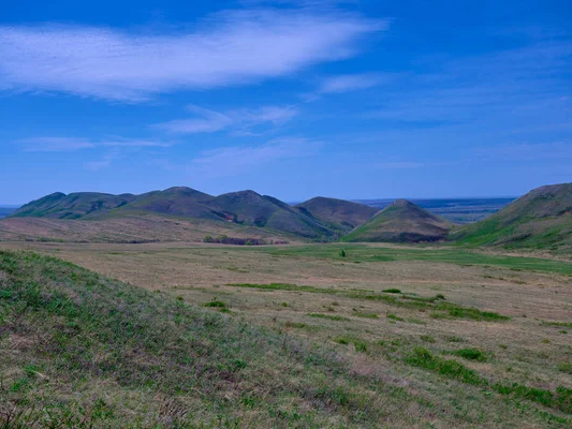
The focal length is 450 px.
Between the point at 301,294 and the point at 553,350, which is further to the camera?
the point at 301,294

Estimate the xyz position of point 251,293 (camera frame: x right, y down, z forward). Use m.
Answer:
(-2.94, 6.78, 38.77)

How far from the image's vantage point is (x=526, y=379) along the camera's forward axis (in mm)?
20738

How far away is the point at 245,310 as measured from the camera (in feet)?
95.0

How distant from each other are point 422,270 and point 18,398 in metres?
77.5

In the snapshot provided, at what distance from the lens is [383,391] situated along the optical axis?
1470cm

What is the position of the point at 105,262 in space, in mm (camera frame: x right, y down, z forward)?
(-22947, 6112, 57571)

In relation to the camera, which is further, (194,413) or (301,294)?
(301,294)

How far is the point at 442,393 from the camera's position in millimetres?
16517

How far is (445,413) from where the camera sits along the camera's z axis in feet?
46.9

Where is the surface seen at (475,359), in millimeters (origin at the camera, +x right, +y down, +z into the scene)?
(9788, 7507, 23374)

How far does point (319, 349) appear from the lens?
1841cm

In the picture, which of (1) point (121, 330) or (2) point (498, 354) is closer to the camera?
(1) point (121, 330)

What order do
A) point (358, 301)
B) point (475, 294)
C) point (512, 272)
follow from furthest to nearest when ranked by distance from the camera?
point (512, 272) → point (475, 294) → point (358, 301)

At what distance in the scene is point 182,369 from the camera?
11957 mm

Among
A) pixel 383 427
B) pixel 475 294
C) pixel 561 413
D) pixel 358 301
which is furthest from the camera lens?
pixel 475 294

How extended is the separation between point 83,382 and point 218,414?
2.91 metres

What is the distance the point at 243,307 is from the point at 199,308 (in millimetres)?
8814

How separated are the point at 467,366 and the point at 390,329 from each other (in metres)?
6.66

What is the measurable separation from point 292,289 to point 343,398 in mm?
33975

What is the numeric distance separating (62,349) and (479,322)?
32.7 meters

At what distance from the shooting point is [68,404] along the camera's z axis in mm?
8171

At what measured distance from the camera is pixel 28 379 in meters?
8.93
